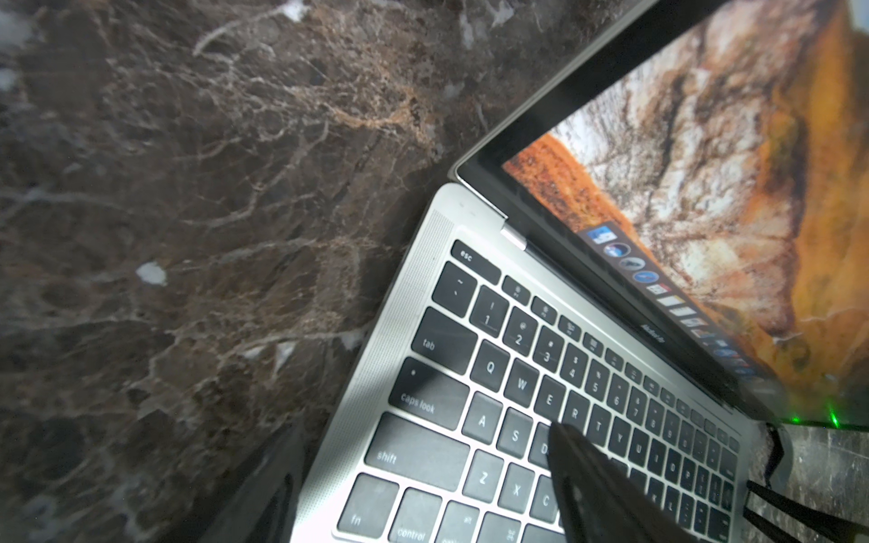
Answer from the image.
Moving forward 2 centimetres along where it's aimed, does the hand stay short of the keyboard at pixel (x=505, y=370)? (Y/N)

Y

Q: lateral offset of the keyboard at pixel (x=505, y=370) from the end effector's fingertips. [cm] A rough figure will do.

right: 3

